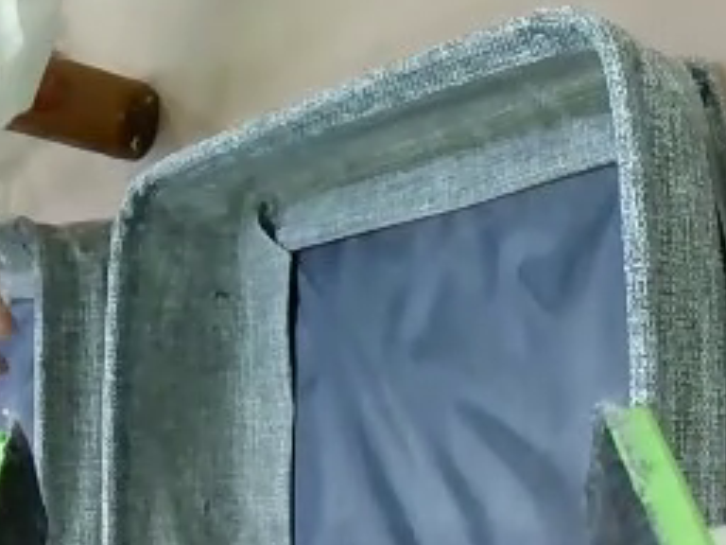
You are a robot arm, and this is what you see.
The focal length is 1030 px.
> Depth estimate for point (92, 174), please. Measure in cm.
70.2 cm
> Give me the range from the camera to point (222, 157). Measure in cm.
45.1 cm
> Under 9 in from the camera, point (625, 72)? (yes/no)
no
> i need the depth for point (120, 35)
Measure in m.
0.706 m
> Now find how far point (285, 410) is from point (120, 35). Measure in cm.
33.8 cm
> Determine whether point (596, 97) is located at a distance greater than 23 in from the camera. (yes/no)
no
